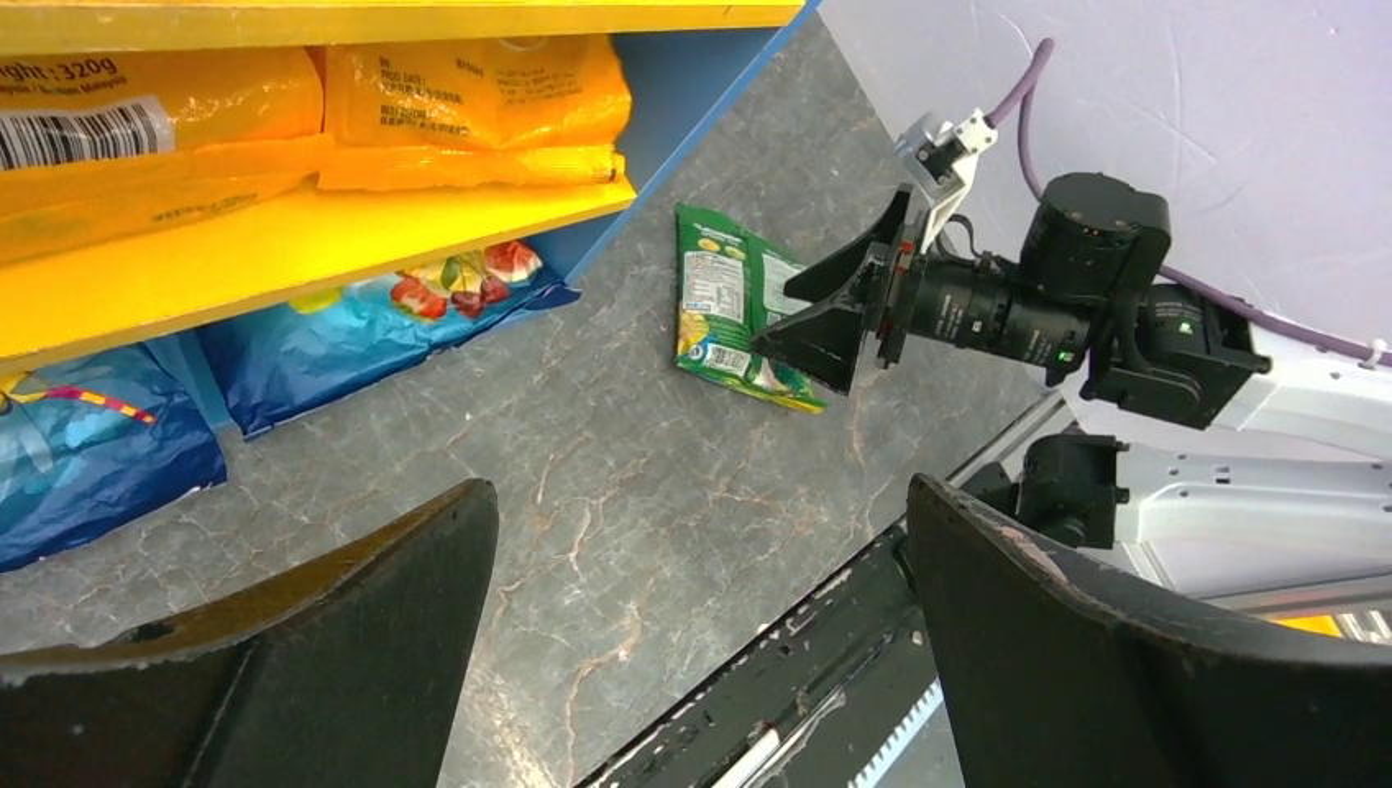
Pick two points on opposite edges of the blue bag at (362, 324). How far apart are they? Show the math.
Actual size: about 17.9 cm
Edge pixels: (219, 385), (534, 252)
Size in the image = sqrt((534 - 219)^2 + (385 - 252)^2) = 342 px
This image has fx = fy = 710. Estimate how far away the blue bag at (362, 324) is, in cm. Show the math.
Depth = focal length * actual size / size in the image = 710 * 17.9 / 342 = 37.2 cm
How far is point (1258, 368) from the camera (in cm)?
40.3
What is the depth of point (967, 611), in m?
0.112
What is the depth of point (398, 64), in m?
0.239
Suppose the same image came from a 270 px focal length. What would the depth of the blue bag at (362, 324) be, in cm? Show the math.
Depth = focal length * actual size / size in the image = 270 * 17.9 / 342 = 14.1 cm
